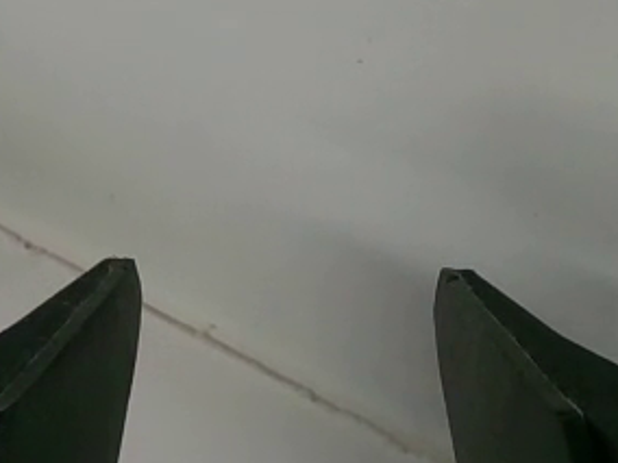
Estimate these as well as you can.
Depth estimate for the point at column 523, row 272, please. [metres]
About 0.249 m.
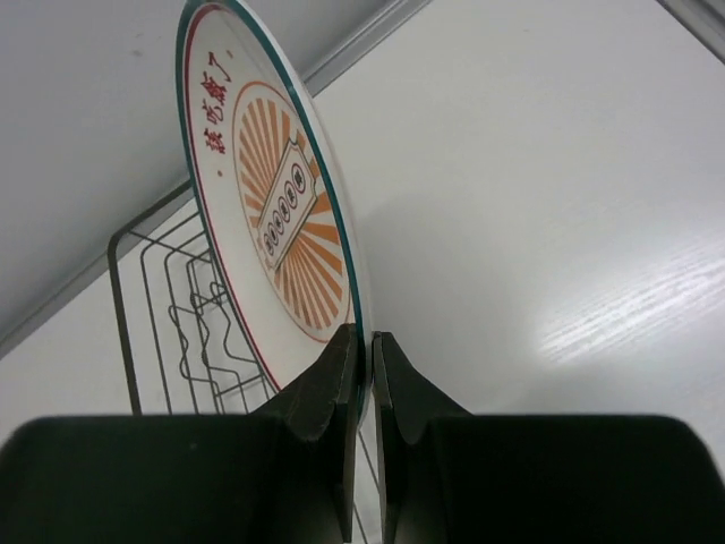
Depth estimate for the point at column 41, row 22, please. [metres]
About 0.422 m.
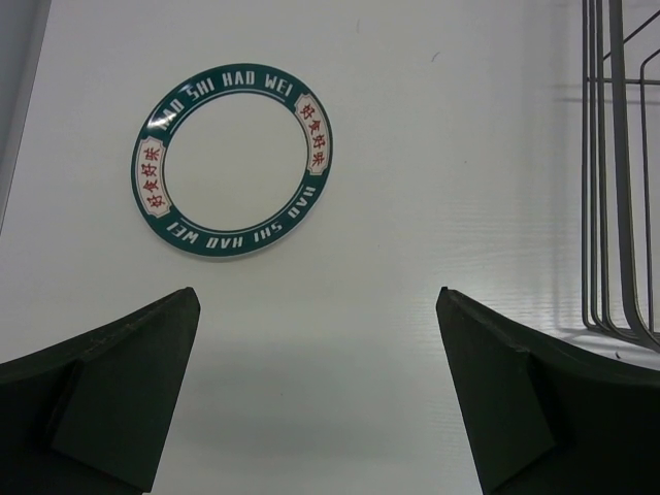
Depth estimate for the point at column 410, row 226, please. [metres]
About 0.328 m.
